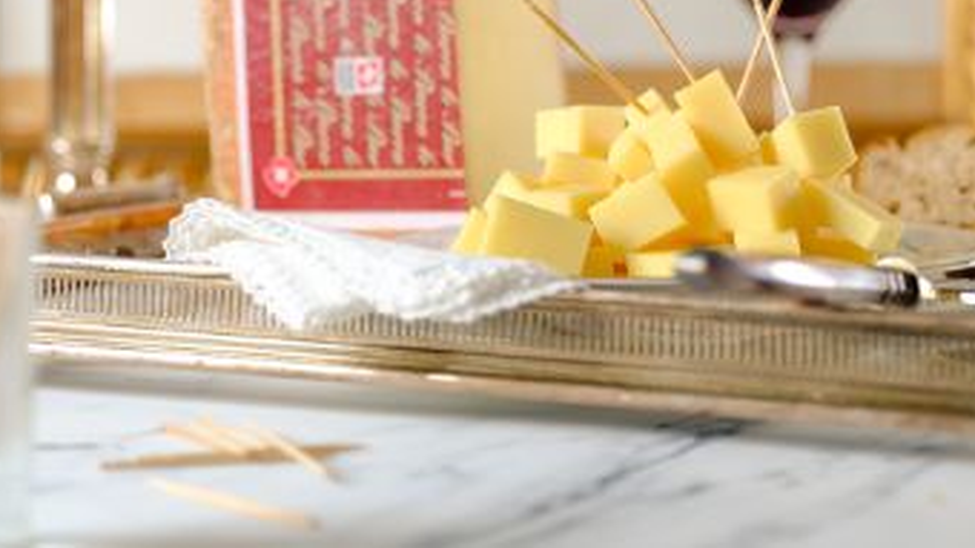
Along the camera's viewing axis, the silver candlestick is 1.50 meters out.
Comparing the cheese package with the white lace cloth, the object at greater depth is the cheese package.
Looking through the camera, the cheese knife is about 1.04 meters away.
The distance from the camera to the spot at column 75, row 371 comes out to 1.13 meters.
